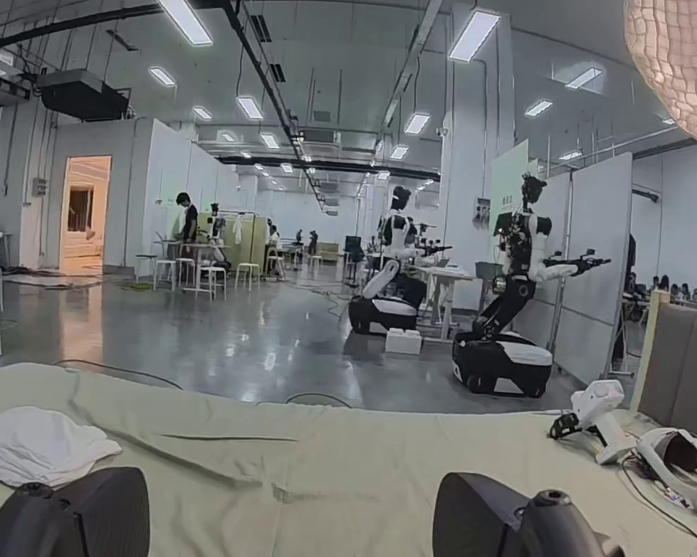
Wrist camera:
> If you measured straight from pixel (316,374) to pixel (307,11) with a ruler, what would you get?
Straight line: 589.1 centimetres.
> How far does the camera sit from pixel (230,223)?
Maybe 647.7 centimetres.
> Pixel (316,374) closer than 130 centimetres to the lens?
No
